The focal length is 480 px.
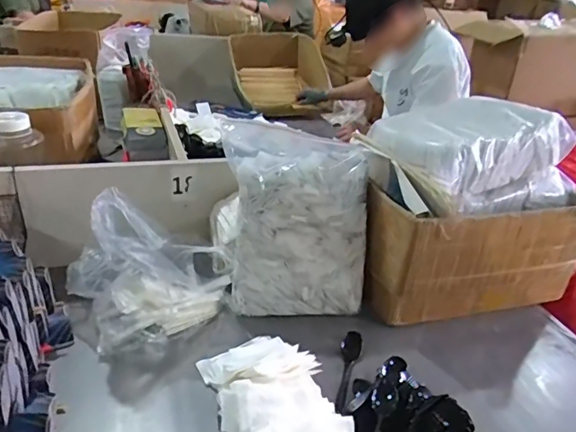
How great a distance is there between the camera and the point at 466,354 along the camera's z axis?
2.600 feet

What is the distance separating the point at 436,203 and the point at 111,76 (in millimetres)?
1208

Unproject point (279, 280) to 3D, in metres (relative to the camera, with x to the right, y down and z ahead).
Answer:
(-0.014, 0.110, 0.816)

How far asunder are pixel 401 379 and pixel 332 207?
0.288 metres

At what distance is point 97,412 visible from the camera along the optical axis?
0.645m

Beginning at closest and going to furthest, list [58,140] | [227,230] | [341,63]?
[227,230] → [58,140] → [341,63]

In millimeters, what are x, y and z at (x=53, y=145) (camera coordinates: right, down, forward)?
(-478, -144, 979)

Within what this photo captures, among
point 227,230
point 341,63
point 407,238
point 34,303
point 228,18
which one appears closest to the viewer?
point 34,303

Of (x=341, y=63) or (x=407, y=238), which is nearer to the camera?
(x=407, y=238)

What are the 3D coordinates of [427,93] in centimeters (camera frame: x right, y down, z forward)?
(40.0, -35.1, 137.9)

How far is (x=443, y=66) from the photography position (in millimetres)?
1441

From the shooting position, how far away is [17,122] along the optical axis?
0.871m

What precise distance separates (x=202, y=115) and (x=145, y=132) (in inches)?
26.54

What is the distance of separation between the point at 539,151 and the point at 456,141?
0.607 feet

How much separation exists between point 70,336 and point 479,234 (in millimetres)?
672

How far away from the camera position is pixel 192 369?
0.728 m

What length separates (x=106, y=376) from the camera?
692mm

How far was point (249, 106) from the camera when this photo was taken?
1893mm

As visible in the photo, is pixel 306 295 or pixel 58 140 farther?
pixel 58 140

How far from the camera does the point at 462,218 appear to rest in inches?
29.90

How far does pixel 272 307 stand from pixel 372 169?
0.312 m

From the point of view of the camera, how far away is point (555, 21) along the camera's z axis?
78.43 inches

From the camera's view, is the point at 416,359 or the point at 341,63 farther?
the point at 341,63
